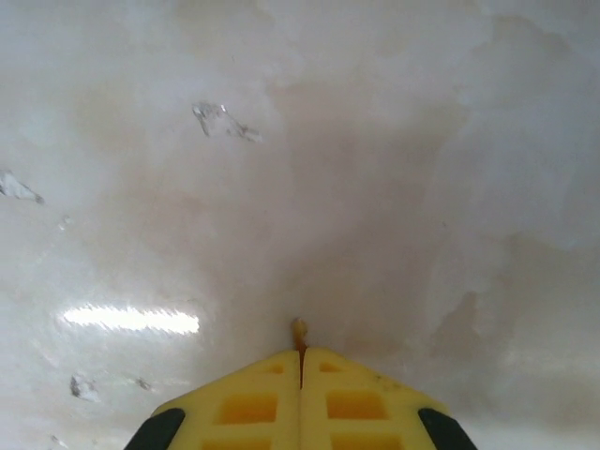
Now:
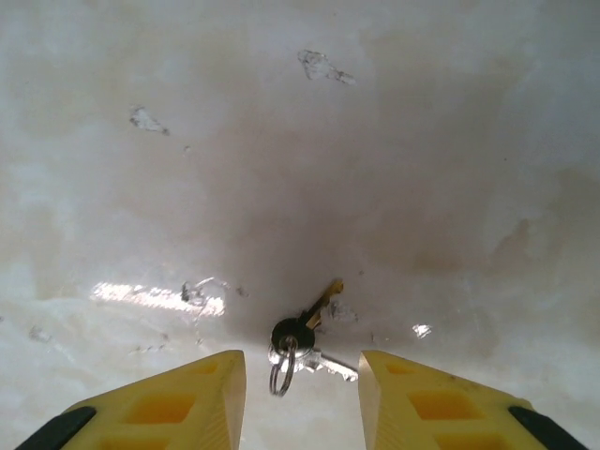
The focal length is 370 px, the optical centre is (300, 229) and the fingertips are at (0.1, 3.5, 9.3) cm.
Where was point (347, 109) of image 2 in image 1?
[255, 170]
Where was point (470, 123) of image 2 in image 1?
[400, 184]
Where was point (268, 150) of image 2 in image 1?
[164, 219]
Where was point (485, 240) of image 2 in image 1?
[425, 317]
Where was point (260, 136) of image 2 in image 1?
[153, 203]
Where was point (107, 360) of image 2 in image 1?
out of view
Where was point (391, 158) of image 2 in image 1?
[310, 227]
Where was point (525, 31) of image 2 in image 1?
[458, 77]
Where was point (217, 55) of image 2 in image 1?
[94, 109]
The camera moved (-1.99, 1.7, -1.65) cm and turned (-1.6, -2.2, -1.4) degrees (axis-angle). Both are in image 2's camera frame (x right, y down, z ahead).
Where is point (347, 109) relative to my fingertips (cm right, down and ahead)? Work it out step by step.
In image 1: (255, 170)
Lens distortion: small
Corrected for the turn = (255, 170) rotated by (1.6, 2.2, 1.4) degrees = (271, 159)
Parallax in x = 271 - 347 = -76 px
Pixels from centre = 271 - 300 = -29 px
Depth = (focal length * move right - pixels from centre * move ahead) / parallax = (370 * (-1.99) - (-29) * (-1.65)) / (-76) = (-736.3 - 47.85) / (-76) = -784.15 / (-76) = 10.3 cm
Right of the camera = (x - centre x) * depth / focal length = (347 - 300) * 10.3 / 370 = 1.3 cm
Down from the camera = (y - centre y) * depth / focal length = (109 - 229) * 10.3 / 370 = -3.3 cm
Offset = (right, down, depth) - fingertips = (1.3, -3.3, 10.3) - (0.1, 3.5, 9.3) = (1.2, -6.8, 1.0) cm
Is that point where the fingertips would close? no
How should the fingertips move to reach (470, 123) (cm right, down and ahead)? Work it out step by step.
In image 1: (400, 184)
Lens distortion: small
Corrected for the turn = (400, 184) rotated by (1.6, 2.2, 1.4) degrees = (417, 176)
Parallax in x = 417 - 470 = -53 px
Pixels from centre = 417 - 300 = 117 px
Depth = (focal length * move right - pixels from centre * move ahead) / parallax = (370 * (-1.99) - 117 * (-1.65)) / (-53) = (-736.3 - (-193.05)) / (-53) = -543.25 / (-53) = 10.2 cm
Right of the camera = (x - centre x) * depth / focal length = (470 - 300) * 10.2 / 370 = 4.7 cm
Down from the camera = (y - centre y) * depth / focal length = (123 - 229) * 10.2 / 370 = -2.9 cm
Offset = (right, down, depth) - fingertips = (4.7, -2.9, 10.2) - (0.1, 3.5, 9.3) = (4.6, -6.4, 0.9) cm
Is that point where the fingertips would close? no
